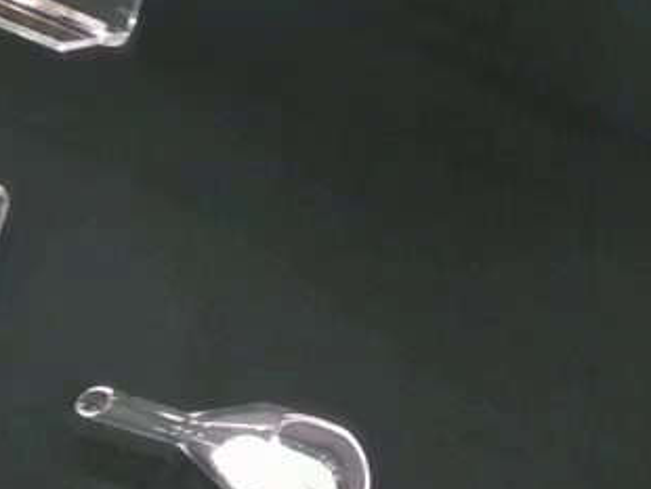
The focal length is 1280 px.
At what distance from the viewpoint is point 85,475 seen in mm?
434

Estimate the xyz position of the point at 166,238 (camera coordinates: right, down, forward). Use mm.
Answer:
(-61, -3, 497)

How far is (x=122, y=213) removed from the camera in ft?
1.62

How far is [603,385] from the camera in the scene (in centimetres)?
56.1

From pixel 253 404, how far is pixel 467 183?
183 millimetres

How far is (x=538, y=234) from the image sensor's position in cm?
59.2

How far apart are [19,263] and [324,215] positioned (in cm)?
13.3

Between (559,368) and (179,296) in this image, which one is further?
(559,368)

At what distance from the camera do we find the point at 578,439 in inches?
21.18

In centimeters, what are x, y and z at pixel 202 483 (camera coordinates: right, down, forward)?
(-4.2, 8.3, 45.1)

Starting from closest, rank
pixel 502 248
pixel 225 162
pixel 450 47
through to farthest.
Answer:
pixel 225 162 < pixel 502 248 < pixel 450 47

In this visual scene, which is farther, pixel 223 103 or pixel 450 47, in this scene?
pixel 450 47

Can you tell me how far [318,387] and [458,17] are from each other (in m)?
0.24

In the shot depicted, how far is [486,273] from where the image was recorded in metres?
0.56

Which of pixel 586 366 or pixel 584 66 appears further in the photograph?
pixel 584 66

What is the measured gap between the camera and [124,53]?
53.7 centimetres

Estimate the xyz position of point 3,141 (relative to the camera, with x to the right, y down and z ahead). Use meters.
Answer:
(-0.120, -0.039, 0.487)

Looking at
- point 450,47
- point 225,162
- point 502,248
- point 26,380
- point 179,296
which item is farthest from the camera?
point 450,47

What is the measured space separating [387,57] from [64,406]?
0.814 feet

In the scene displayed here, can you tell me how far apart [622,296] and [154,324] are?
0.770ft

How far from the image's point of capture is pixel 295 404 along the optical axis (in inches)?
19.08

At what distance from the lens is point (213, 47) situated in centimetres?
56.0

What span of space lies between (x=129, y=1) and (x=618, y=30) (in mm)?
292
